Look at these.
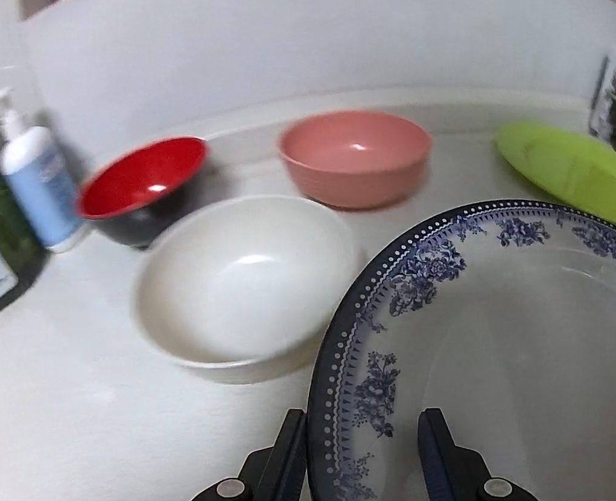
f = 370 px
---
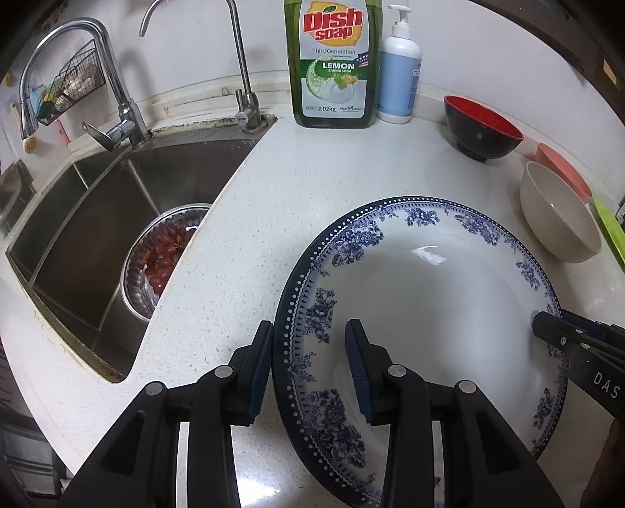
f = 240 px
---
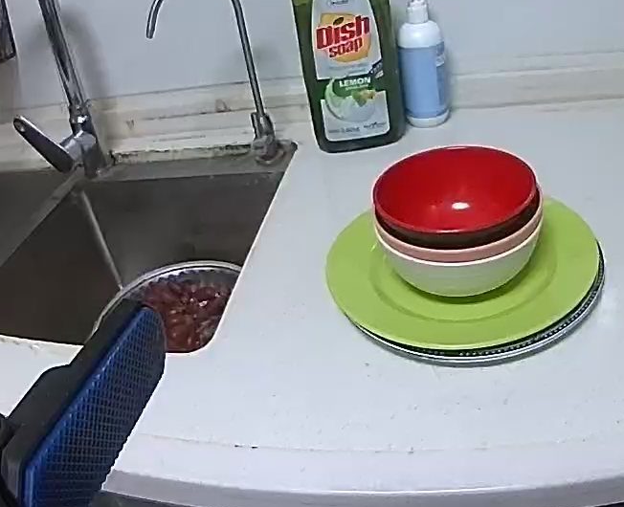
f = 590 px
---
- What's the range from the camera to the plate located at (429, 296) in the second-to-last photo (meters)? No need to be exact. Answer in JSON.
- {"answer_m": 0.14}
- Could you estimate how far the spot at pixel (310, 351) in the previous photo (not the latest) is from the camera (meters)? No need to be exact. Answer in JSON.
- {"answer_m": 0.11}
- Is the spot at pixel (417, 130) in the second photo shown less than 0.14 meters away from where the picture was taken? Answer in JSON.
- {"answer": false}
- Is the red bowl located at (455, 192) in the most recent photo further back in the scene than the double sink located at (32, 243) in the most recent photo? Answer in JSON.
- {"answer": false}
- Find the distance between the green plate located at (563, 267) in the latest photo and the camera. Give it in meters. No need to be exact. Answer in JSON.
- {"answer_m": 0.43}
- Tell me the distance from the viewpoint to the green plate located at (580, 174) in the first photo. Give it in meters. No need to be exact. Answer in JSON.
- {"answer_m": 0.35}
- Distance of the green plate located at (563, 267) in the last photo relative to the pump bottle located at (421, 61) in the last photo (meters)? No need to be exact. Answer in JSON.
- {"answer_m": 0.35}
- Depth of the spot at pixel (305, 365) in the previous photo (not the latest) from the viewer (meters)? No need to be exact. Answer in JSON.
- {"answer_m": 0.11}
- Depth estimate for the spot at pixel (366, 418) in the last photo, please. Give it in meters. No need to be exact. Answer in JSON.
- {"answer_m": 0.38}
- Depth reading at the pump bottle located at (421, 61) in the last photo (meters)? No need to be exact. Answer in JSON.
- {"answer_m": 0.68}
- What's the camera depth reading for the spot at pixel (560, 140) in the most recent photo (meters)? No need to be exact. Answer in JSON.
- {"answer_m": 0.64}
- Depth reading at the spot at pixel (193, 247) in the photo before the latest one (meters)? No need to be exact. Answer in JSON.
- {"answer_m": 0.18}
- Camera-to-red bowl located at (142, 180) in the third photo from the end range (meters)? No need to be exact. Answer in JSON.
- {"answer_m": 0.33}
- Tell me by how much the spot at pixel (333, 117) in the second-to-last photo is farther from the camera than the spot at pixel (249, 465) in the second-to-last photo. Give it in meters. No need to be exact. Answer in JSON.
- {"answer_m": 0.17}
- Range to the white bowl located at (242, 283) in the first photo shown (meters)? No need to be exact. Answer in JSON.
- {"answer_m": 0.25}
